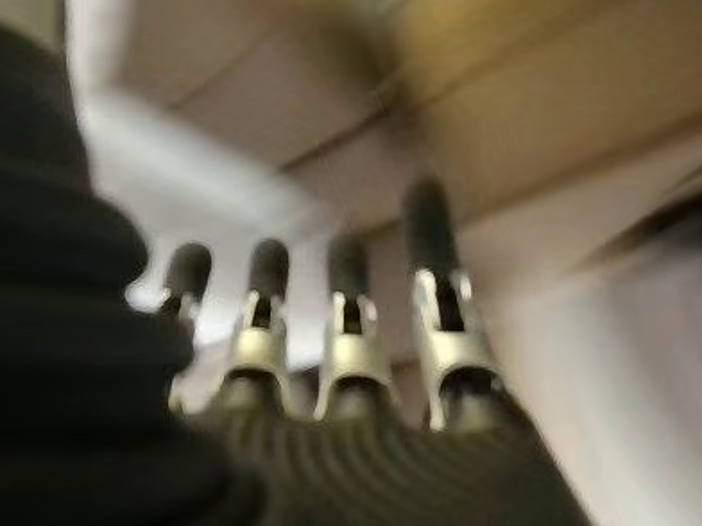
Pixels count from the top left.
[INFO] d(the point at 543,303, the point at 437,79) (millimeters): 486
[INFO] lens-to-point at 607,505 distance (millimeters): 833
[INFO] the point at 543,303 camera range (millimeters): 922
